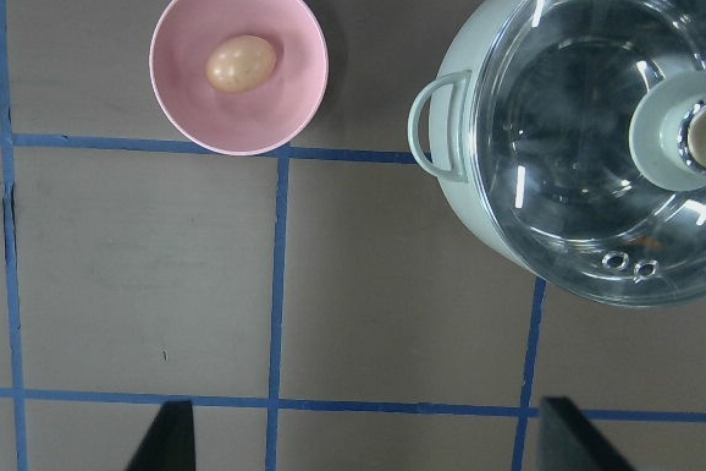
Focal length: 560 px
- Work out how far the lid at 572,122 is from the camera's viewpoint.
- I'd estimate 17.0 inches.
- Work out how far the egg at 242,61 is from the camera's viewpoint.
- I'd estimate 17.5 inches.
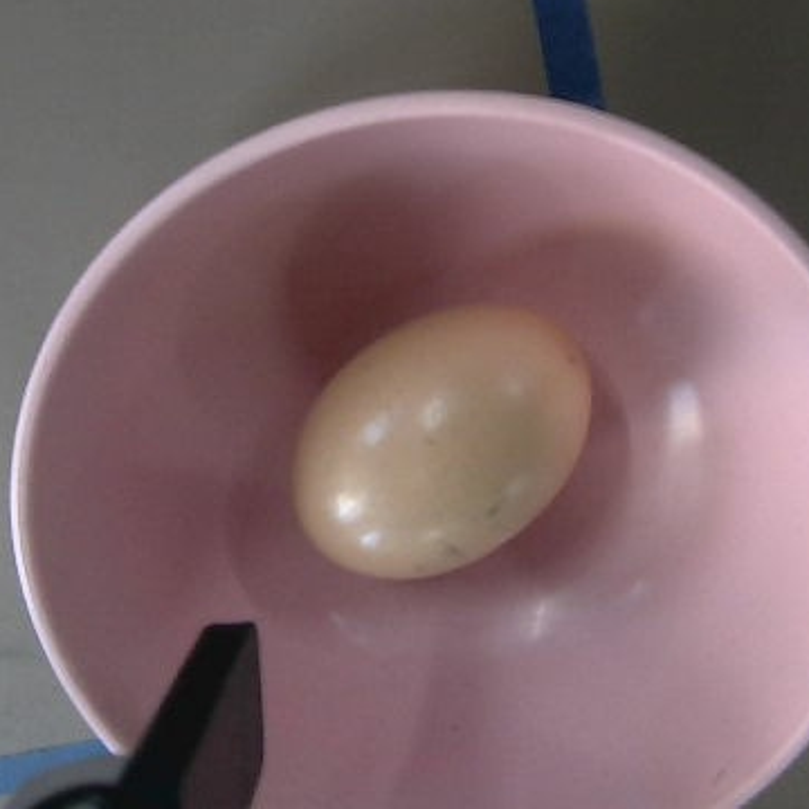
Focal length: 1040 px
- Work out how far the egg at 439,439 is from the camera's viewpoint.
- I'd estimate 7.0 inches.
